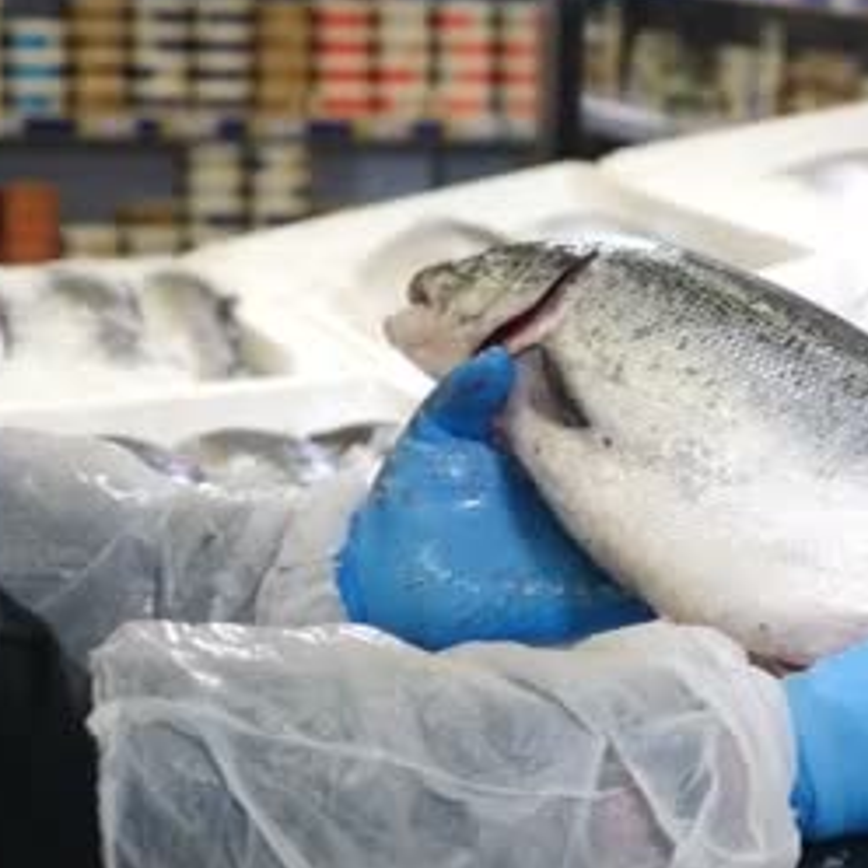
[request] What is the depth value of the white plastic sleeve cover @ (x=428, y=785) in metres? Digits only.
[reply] 1.63
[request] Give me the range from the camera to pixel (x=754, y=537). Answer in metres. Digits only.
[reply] 1.83
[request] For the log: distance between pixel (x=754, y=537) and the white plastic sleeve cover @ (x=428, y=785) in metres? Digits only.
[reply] 0.27
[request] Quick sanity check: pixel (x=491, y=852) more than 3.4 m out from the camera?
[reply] no
